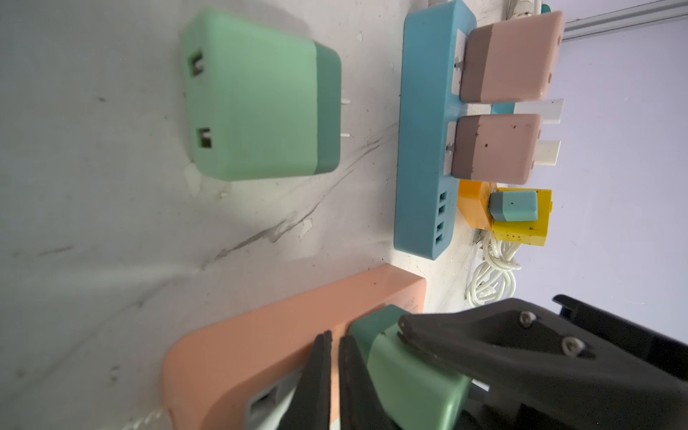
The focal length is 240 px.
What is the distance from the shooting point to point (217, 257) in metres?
0.092

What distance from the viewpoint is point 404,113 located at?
0.168 metres

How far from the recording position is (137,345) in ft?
0.254

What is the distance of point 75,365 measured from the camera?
0.067 metres

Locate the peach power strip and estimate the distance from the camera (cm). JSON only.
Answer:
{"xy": [261, 335], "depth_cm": 9.3}

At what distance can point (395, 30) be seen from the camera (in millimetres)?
150

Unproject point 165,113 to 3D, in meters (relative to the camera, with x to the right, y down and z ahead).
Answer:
(-0.052, -0.028, 0.073)

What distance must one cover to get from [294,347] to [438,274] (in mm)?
262

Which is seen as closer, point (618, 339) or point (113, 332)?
point (113, 332)

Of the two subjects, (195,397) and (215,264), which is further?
(215,264)

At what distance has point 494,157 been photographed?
0.158 m

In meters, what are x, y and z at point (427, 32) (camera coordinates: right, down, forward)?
(0.055, -0.103, 0.148)

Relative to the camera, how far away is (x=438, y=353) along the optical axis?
0.287ft

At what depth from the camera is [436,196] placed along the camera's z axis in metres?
0.166

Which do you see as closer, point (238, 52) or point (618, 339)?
point (238, 52)

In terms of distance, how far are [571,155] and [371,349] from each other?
783 millimetres

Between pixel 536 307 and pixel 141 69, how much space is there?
17.8cm

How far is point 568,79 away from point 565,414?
82.0 centimetres
